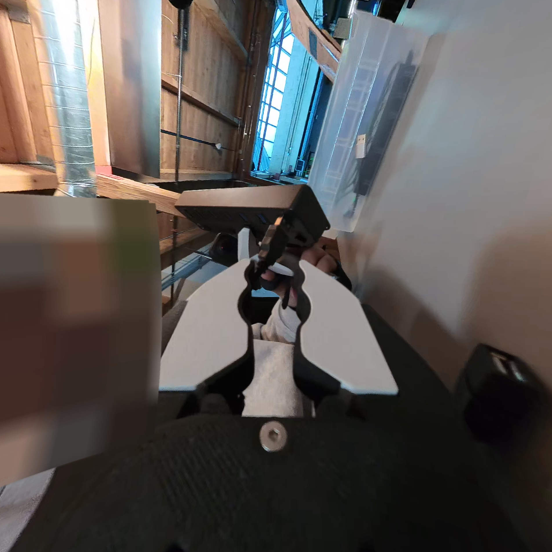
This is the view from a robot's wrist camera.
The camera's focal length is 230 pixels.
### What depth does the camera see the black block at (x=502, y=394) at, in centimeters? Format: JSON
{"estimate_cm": 7.1}

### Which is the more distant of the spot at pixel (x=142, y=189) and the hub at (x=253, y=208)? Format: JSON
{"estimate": "spot at pixel (x=142, y=189)"}

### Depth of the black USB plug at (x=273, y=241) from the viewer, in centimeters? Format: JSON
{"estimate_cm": 15.9}

